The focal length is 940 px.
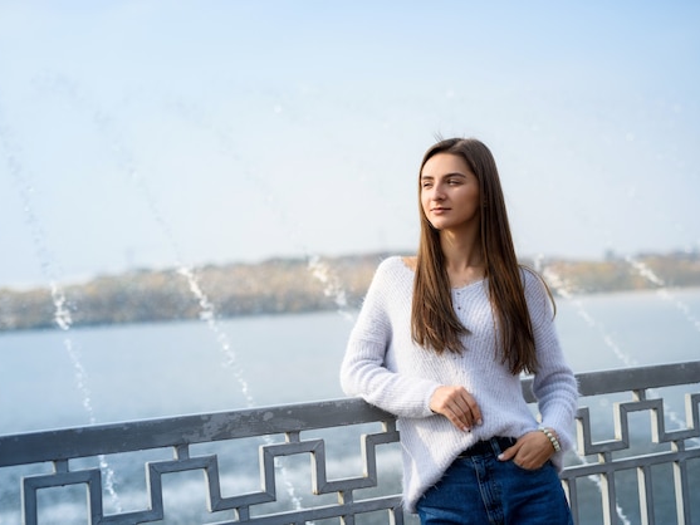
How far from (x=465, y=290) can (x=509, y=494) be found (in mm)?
462

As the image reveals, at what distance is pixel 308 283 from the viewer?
33695mm

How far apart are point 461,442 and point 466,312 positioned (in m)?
0.29

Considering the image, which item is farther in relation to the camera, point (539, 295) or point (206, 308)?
point (206, 308)

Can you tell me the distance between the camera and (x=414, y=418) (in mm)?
2183

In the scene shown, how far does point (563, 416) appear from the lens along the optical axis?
216 centimetres

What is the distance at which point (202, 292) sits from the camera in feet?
124

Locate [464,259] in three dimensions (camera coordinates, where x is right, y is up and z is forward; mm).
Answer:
(269, 7, 2219)

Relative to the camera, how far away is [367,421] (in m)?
2.28

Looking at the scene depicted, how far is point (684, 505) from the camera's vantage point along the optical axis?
2736 mm

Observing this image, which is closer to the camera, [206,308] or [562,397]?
[562,397]

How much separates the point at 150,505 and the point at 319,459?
0.41 m

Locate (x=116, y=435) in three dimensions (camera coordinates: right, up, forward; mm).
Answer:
(-498, -368, 2014)

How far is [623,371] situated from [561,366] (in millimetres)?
440

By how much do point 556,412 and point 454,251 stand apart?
439mm

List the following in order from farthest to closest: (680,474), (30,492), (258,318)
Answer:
(258,318) > (680,474) > (30,492)

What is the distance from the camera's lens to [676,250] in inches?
1034

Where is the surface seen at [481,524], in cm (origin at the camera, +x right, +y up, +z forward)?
(29, -58, 207)

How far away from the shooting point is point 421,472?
7.00 feet

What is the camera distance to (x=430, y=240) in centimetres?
220

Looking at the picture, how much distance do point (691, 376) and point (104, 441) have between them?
1687 mm

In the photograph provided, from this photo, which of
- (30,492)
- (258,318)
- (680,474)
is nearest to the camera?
(30,492)

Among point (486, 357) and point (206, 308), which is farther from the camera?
point (206, 308)
